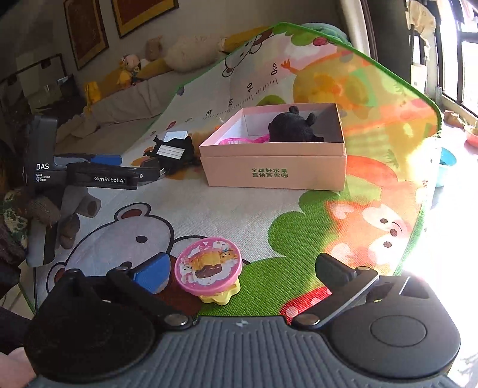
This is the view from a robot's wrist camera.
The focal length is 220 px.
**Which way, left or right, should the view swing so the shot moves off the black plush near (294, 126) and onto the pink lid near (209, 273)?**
left

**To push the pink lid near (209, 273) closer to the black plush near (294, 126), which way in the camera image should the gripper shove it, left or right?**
right

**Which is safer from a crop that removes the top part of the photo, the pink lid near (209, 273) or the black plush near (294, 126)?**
the pink lid

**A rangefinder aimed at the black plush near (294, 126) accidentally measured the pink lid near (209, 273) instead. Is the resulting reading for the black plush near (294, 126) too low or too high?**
too low

